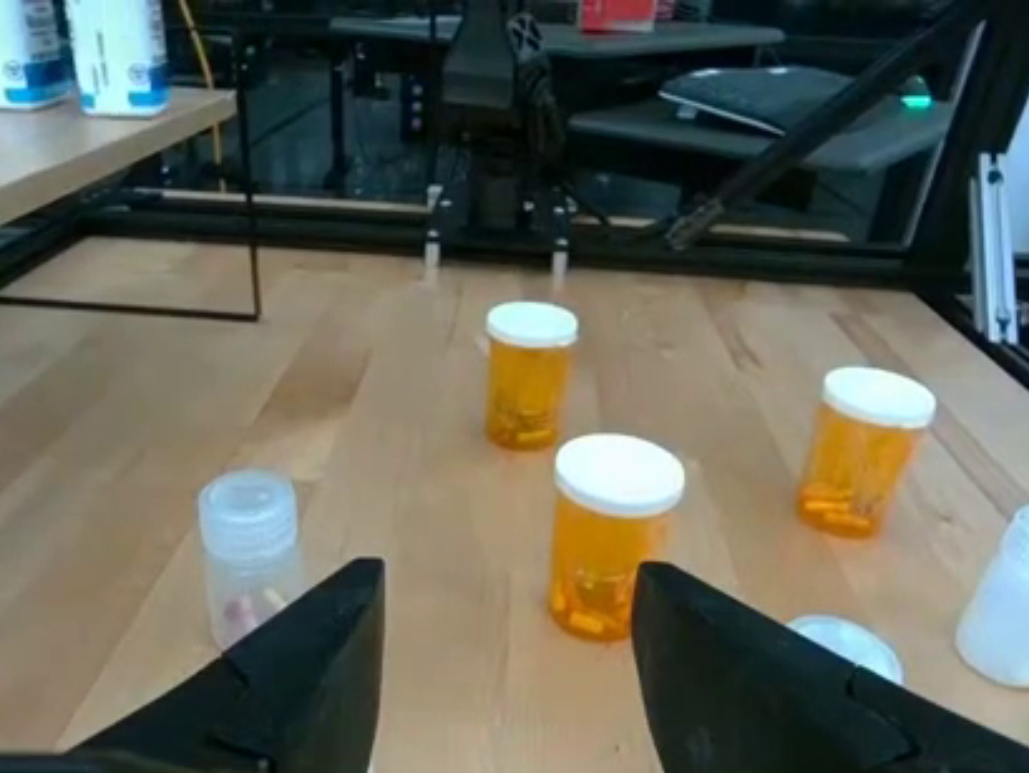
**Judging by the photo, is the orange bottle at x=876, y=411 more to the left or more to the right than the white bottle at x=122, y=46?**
right

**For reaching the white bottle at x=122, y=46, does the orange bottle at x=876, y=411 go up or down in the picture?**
up

